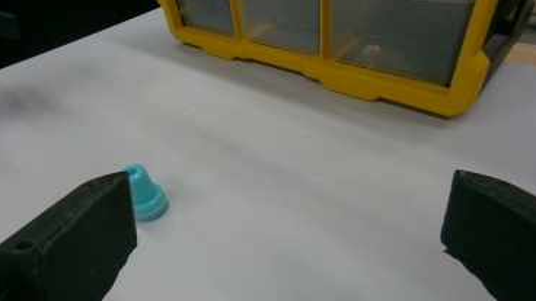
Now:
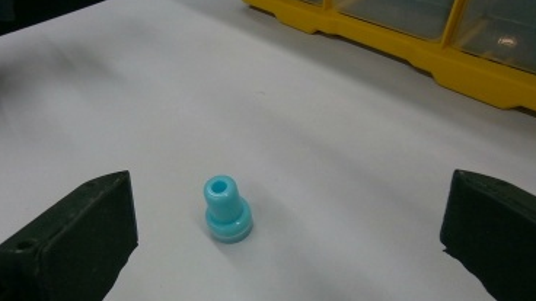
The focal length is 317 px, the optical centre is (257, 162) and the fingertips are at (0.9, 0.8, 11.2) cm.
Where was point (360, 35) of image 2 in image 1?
[266, 57]
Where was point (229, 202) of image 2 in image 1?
[141, 184]
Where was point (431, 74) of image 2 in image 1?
[319, 81]
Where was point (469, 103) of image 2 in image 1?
[348, 100]
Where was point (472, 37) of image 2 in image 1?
[346, 50]
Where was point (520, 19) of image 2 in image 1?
[382, 35]
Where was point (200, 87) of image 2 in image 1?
[135, 110]
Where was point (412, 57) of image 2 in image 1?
[304, 69]
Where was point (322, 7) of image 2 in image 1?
[236, 38]
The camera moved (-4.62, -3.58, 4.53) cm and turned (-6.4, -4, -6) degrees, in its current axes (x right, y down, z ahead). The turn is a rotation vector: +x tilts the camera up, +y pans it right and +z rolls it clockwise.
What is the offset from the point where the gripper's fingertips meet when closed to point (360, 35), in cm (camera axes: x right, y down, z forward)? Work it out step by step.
Same point in image 1: (266, 57)
Lens distortion: small
Without the rotation = (266, 57) rotated by (6.4, 4, 6) degrees = (303, 18)
Shift in x = 303 - 360 = -57 px
Pixels from centre = 303 - 257 = 46 px
Depth = (focal length × move right - pixels from centre × move ahead) / shift = (317 × (-4.62) - 46 × 4.53) / (-57) = (-1464.54 - 208.38) / (-57) = -1672.92 / (-57) = 29.3 cm
Right of the camera = (x - centre x) × depth / focal length = (360 - 257) × 29.3 / 317 = 9.5 cm
Down from the camera = (y - centre y) × depth / focal length = (35 - 162) × 29.3 / 317 = -11.7 cm
From the fingertips = (right, down, depth) - fingertips = (9.5, -11.7, 29.3) - (0.9, 0.8, 11.2) = (8.6, -12.5, 18.1) cm
Is that point where the fingertips would close? no
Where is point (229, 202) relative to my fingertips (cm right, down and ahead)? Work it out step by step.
Same point in image 1: (141, 184)
Lens distortion: small
Without the rotation = (141, 184) rotated by (6.4, 4, 6) degrees = (166, 138)
Shift in y = 138 - 202 = -64 px
Pixels from centre = 138 - 162 = -24 px
Depth = (focal length × move down - pixels from centre × move ahead) / shift = (317 × (-3.58) - (-24) × 4.53) / (-64) = (-1134.86 - (-108.72)) / (-64) = -1026.14 / (-64) = 16.0 cm
Right of the camera = (x - centre x) × depth / focal length = (229 - 257) × 16.0 / 317 = -1.4 cm
Down from the camera = (y - centre y) × depth / focal length = (202 - 162) × 16.0 / 317 = 2.0 cm
From the fingertips = (right, down, depth) - fingertips = (-1.4, 2.0, 16.0) - (0.9, 0.8, 11.2) = (-2.3, 1.2, 4.8) cm
Is that point where the fingertips would close? no
